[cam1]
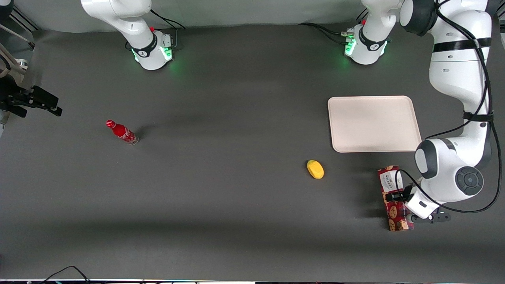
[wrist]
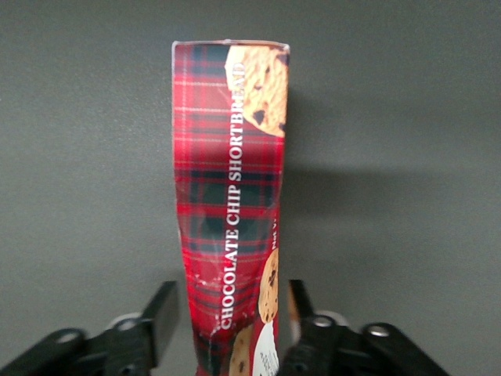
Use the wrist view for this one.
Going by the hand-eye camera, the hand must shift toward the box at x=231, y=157 up.
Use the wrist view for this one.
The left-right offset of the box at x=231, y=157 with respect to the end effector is 0.005 meters to the right.
